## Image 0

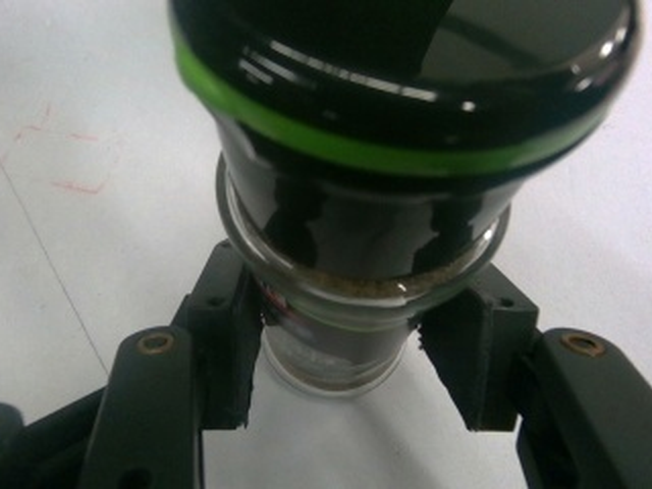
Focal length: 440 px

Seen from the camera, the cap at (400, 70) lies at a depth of 1.5 inches.
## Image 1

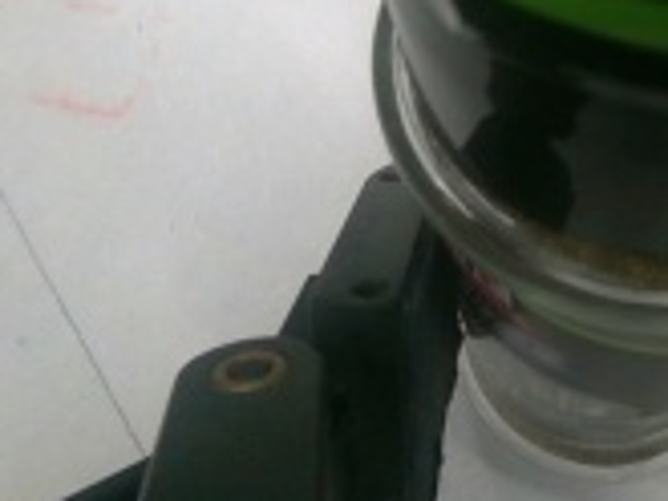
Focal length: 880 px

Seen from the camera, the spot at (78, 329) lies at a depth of 6.0 inches.
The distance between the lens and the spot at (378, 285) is 3.0 inches.
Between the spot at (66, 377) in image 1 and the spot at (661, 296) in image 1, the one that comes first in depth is the spot at (661, 296) in image 1.
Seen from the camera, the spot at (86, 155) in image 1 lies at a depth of 6.5 inches.
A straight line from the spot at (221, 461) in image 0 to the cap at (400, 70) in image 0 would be 4.3 inches long.
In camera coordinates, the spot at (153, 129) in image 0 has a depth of 6.5 inches.
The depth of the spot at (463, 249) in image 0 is 2.4 inches.
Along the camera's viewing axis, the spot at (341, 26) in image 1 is 6.5 inches out.
